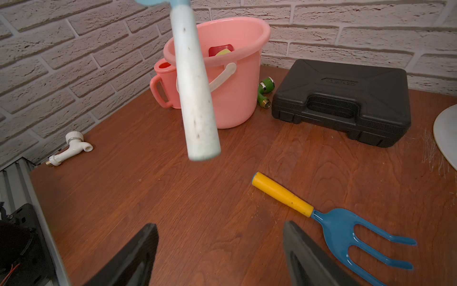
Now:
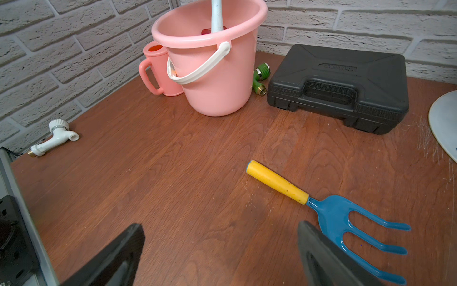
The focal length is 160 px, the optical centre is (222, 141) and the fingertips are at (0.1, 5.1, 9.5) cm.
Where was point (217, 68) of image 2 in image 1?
[224, 86]
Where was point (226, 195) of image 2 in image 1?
[233, 206]
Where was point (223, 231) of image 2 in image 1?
[230, 242]
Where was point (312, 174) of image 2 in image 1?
[316, 187]
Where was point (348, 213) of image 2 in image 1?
[353, 227]
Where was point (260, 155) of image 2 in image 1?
[265, 167]
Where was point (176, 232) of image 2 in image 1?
[184, 242]
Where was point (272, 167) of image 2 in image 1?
[277, 179]
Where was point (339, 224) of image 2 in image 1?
[344, 237]
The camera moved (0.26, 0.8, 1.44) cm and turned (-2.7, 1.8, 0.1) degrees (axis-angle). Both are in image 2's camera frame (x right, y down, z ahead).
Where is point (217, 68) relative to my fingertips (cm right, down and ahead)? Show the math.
Match in image 1: (224, 86)
Lens distortion: small
Without the rotation = (224, 86) rotated by (2.7, -1.8, -0.1) degrees = (219, 77)
Disparity in y = 77 − 68 = 9 px, too small to triangulate
Depth ≈ 29.2 cm
Right of the camera ≈ -0.7 cm
Down from the camera ≈ -12.3 cm
From the fingertips = (right, down, depth) − fingertips = (-0.7, -12.3, 29.2) − (0.1, 5.1, 9.5) = (-0.8, -17.4, 19.7) cm
Between the fingers? no
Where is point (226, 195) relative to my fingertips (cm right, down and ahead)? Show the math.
Match in image 1: (233, 206)
Lens distortion: small
Without the rotation = (233, 206) rotated by (2.7, -1.8, -0.1) degrees = (228, 197)
Disparity in x = 228 − 226 = 2 px, too small to triangulate
Depth ≈ 27.9 cm
Right of the camera ≈ 0.9 cm
Down from the camera ≈ 8.8 cm
From the fingertips = (right, down, depth) − fingertips = (0.9, 8.8, 27.9) − (0.1, 5.1, 9.5) = (0.8, 3.7, 18.4) cm
Between the fingers? no
